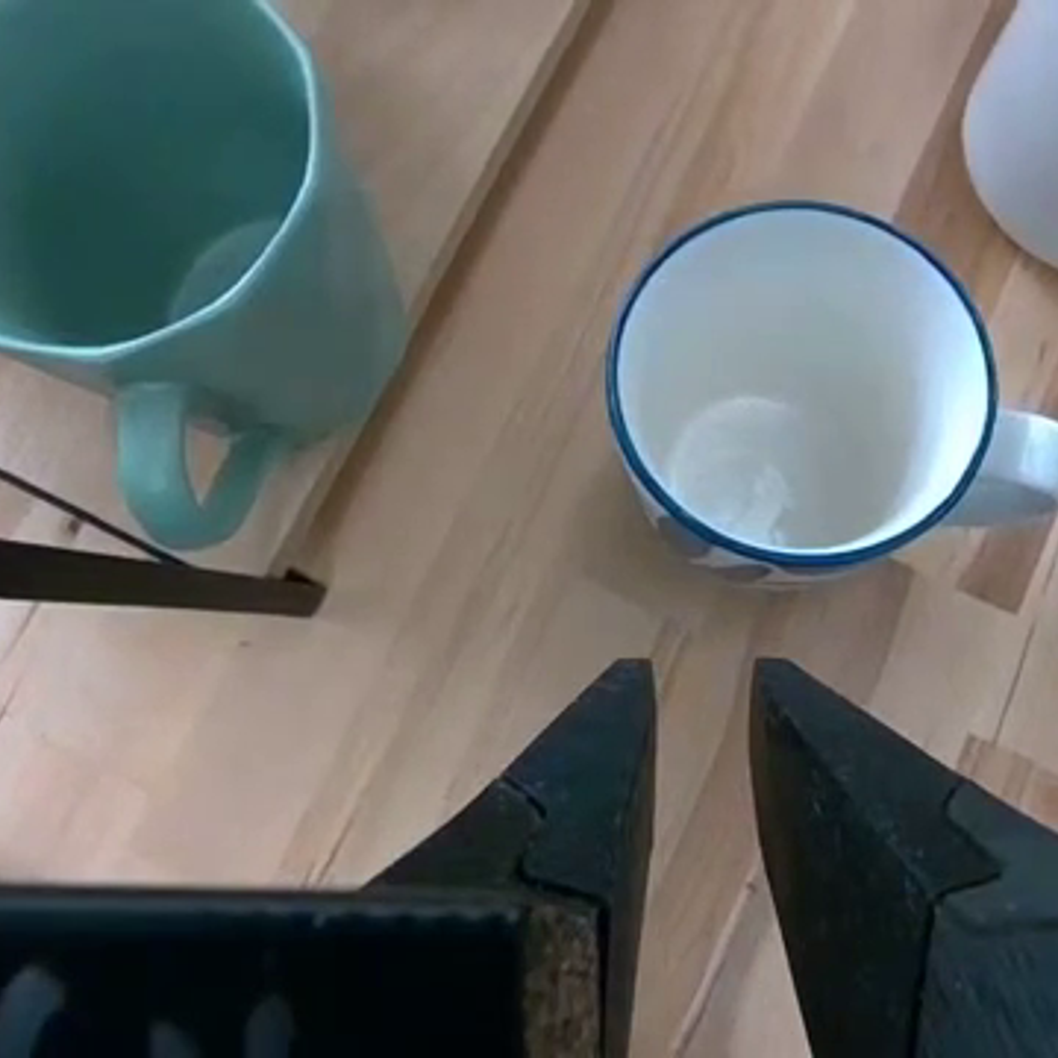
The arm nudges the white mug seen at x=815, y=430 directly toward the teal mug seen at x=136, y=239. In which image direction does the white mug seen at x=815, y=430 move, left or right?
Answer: left
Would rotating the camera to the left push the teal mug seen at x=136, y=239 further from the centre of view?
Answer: no
